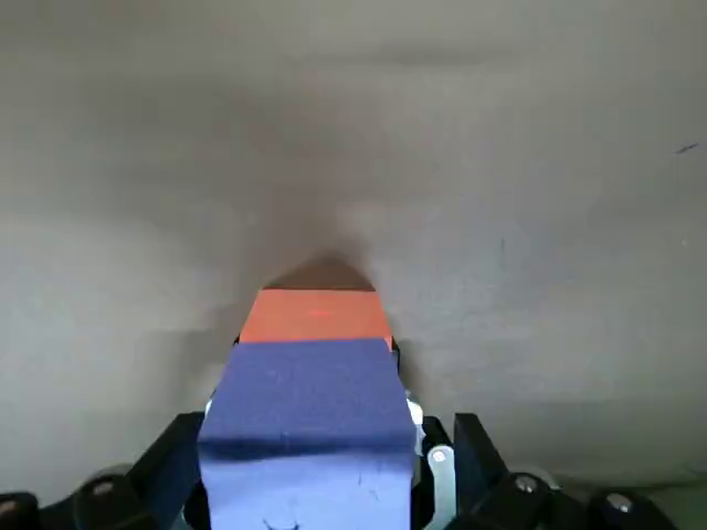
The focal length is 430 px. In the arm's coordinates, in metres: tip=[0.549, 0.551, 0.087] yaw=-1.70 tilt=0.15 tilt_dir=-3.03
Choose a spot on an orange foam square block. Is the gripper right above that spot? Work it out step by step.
Orange foam square block: pixel (314, 314)
Going straight down, the gripper lands at: (331, 416)
Error right in the image ≈ -0.008 m
Error up in the image ≈ 0.024 m
Image right, in the arm's axes = (cos(yaw), sin(yaw)) = (cos(-1.70), sin(-1.70)) = (-0.129, -0.992)
Image up, in the arm's axes = (-sin(yaw), cos(yaw)) = (0.992, -0.129)
Move = error right * image right + error up * image up = -0.008 * (-0.129, -0.992) + 0.024 * (0.992, -0.129) = (0.025, 0.005) m
Goal = tip + move = (0.549, 0.551) + (0.025, 0.005) = (0.574, 0.556) m
Length of the move = sqrt(0.025^2 + 0.005^2) = 0.025 m
Lined up (within 0.02 m)? 0.025 >= 0.02, so no
